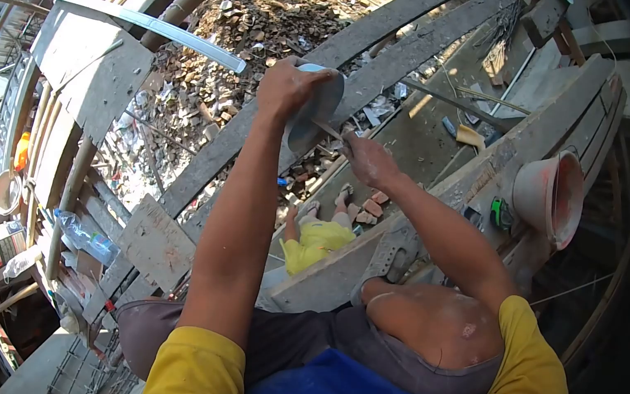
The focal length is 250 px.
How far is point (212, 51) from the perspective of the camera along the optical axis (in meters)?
0.485

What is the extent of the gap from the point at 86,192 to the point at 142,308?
0.791 metres

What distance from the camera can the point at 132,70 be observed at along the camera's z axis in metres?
0.494

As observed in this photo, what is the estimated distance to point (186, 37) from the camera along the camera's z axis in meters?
0.467

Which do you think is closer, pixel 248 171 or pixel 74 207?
pixel 248 171

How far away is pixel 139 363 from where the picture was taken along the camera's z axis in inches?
7.24

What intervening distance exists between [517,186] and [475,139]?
1.986 meters

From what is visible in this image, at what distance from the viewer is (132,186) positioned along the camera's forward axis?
2.678 m

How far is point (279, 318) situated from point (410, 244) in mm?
322

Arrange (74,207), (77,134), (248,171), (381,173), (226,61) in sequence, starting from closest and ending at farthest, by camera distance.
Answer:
(248,171) → (381,173) → (226,61) → (77,134) → (74,207)

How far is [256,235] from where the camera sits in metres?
0.273

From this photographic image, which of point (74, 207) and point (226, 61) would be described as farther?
point (74, 207)

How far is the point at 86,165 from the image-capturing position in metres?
0.596

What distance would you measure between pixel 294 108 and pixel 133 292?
742 millimetres

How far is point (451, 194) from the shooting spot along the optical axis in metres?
0.546

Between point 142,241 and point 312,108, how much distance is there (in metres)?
0.561

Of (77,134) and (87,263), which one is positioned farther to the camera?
(87,263)

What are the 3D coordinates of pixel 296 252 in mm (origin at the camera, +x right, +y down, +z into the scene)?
(-94, 279, 1252)

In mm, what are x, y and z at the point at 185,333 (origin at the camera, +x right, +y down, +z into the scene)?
(-116, 121, 182)

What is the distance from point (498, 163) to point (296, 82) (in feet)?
1.772

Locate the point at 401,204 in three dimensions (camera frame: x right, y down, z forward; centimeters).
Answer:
(14.1, 1.0, 39.6)

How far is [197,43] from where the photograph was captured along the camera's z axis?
47.7 cm

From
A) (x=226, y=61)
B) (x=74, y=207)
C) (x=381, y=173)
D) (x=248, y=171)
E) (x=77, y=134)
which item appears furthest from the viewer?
(x=74, y=207)
